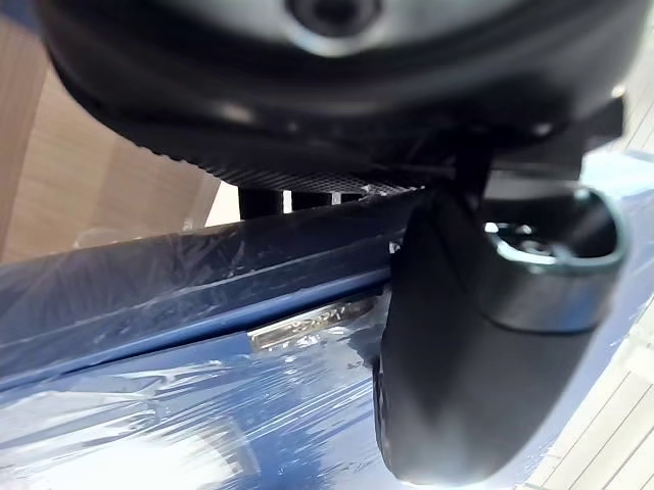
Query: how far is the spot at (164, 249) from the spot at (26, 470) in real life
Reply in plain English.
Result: ~6.3 cm
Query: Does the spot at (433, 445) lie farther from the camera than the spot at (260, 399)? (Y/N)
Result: N
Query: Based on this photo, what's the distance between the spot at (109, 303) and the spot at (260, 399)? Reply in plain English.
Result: Approximately 4.4 cm.
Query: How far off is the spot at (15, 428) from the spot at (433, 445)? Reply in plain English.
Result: I'd say 8.6 cm.
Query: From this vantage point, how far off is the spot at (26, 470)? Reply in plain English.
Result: Looks like 6.9 cm.
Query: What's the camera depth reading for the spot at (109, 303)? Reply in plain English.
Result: Its depth is about 6.2 cm.
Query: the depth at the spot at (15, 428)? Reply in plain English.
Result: Depth: 6.1 cm.
